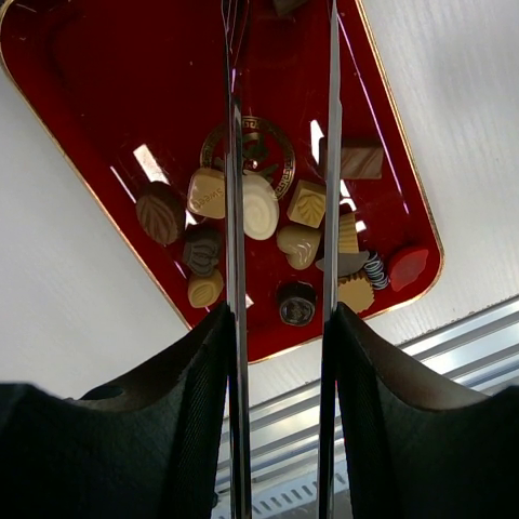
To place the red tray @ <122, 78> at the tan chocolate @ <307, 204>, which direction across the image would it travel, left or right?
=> right
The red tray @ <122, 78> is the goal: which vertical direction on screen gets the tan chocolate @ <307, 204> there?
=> up
